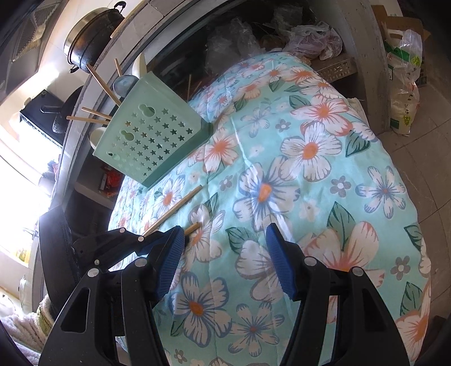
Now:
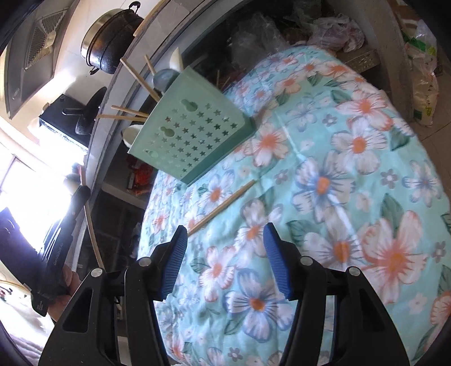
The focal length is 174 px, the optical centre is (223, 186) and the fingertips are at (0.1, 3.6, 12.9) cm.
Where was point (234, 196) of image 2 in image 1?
[183, 201]
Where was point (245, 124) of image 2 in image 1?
[201, 130]
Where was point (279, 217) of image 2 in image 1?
[220, 223]
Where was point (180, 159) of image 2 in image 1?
[140, 163]
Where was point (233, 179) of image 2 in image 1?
[183, 184]
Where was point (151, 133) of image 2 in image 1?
[113, 136]
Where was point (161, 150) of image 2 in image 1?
[122, 153]
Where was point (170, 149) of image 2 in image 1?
[130, 153]
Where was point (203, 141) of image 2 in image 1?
[160, 146]
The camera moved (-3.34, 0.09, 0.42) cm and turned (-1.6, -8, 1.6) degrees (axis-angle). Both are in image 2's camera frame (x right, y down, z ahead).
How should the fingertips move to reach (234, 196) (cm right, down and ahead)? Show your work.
In image 1: (183, 201)
Lens distortion: small
With the camera's turn undone = (183, 201) rotated by (1.6, 8, -1.6) degrees = (208, 197)
Parallax in x = 208 - 234 = -26 px
Pixels from centre = 208 - 223 = -15 px
Depth = (focal length * move right - pixels from centre * move ahead) / parallax = (174 * (-3.34) - (-15) * 0.42) / (-26) = (-581.16 - (-6.3)) / (-26) = -574.86 / (-26) = 22.1 cm
Right of the camera = (x - centre x) * depth / focal length = (234 - 223) * 22.1 / 174 = 1.4 cm
Down from the camera = (y - centre y) * depth / focal length = (196 - 186) * 22.1 / 174 = 1.3 cm
From the fingertips = (right, down, depth) - fingertips = (1.4, 1.3, 22.1) - (0.1, 3.6, 12.9) = (1.3, -2.3, 9.2) cm
Between the fingers? no
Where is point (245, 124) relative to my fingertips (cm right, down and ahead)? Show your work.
In image 1: (201, 130)
Lens distortion: too large to triangulate
Depth ~ 24.6 cm
Right of the camera ~ 3.3 cm
Down from the camera ~ -9.2 cm
From the fingertips = (right, down, depth) - fingertips = (3.3, -9.2, 24.6) - (0.1, 3.6, 12.9) = (3.2, -12.8, 11.7) cm
Between the fingers? no
